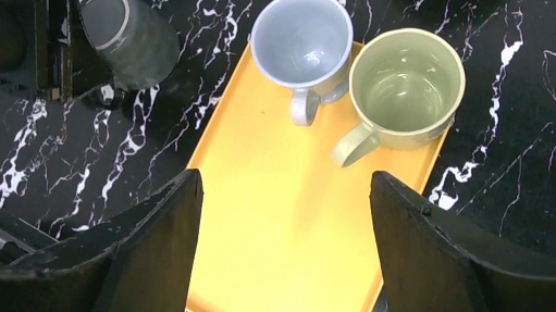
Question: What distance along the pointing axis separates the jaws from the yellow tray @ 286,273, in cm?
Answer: 7.0 cm

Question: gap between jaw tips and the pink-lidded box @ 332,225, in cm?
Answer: Not in view

